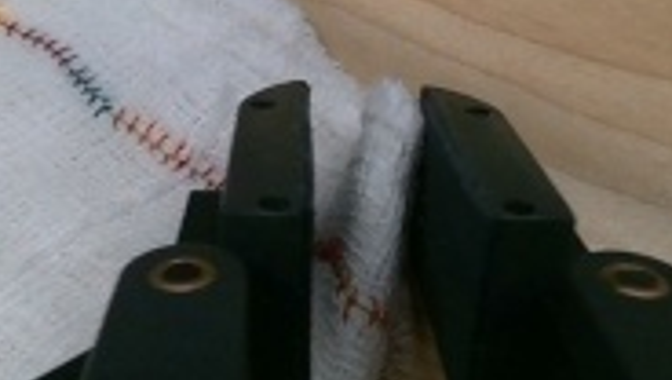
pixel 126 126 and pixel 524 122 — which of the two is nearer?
pixel 126 126

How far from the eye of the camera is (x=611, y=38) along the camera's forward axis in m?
0.13

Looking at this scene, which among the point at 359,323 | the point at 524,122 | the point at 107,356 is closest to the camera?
the point at 107,356

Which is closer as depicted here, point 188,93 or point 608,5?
point 188,93

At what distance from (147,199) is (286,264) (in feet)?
0.10

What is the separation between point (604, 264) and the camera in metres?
0.07

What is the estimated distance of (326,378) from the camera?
8.6 centimetres

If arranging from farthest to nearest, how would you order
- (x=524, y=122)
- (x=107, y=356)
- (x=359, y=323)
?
1. (x=524, y=122)
2. (x=359, y=323)
3. (x=107, y=356)

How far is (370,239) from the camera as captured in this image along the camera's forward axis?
91 millimetres

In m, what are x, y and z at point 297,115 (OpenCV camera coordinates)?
(-0.004, -0.008, 0.088)

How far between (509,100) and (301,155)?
54 mm

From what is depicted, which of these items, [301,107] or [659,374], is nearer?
[659,374]

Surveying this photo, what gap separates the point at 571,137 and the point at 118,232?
0.07 meters

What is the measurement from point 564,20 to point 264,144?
2.74 inches

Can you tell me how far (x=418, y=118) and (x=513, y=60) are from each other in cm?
3.8

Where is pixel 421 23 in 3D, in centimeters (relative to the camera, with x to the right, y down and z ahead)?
(1.4, -2.8, 13.1)

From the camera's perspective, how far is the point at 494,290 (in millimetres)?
75

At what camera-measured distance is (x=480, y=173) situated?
0.262 ft

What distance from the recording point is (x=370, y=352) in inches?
3.45

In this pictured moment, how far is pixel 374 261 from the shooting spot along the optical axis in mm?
90

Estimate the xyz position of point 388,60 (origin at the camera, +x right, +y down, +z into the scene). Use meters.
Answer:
(0.008, -0.021, 0.128)

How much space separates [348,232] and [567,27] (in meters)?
0.06

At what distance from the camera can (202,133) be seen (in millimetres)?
100
